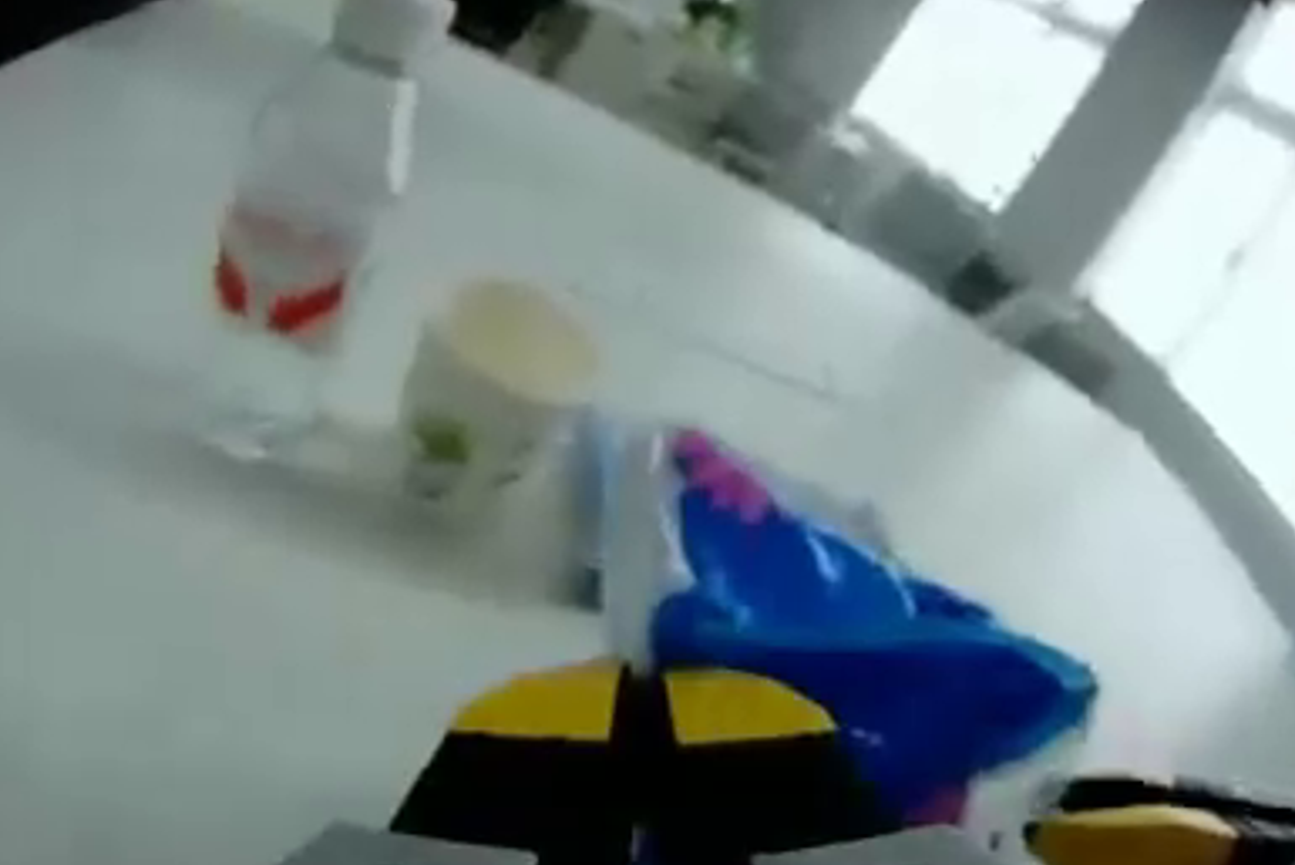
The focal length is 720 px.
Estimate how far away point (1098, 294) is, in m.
2.499
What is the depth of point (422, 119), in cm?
60.8
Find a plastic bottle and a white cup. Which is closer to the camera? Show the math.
Plastic bottle: at (324, 166), depth ≈ 18.7 cm
White cup: at (512, 408), depth ≈ 23.3 cm
Depths: 18.7 < 23.3
Answer: plastic bottle
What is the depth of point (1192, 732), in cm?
45.7
